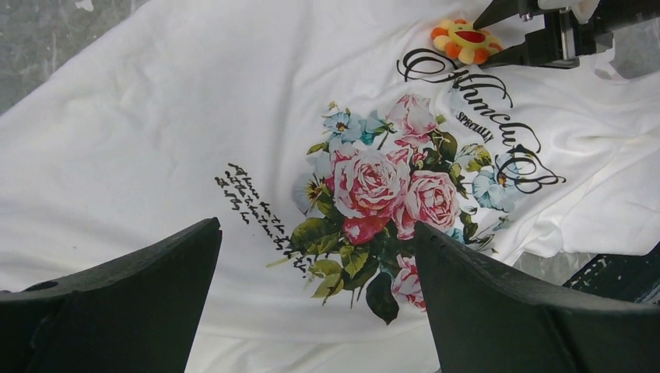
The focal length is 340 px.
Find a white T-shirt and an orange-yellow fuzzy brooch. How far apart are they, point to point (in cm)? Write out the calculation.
White T-shirt: pixel (255, 113), depth ≈ 28.2 cm
Orange-yellow fuzzy brooch: pixel (468, 44), depth ≈ 30.6 cm
Offset in the image plane ≈ 20.2 cm
Depth offset = 30.6 - 28.2 = 2.4 cm
Distance = √(offset in the image plane² + depth offset²) = √(20.2² + 2.4²) = 20.3 cm
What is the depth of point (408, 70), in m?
0.321
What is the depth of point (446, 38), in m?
0.316
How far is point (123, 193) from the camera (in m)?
0.252
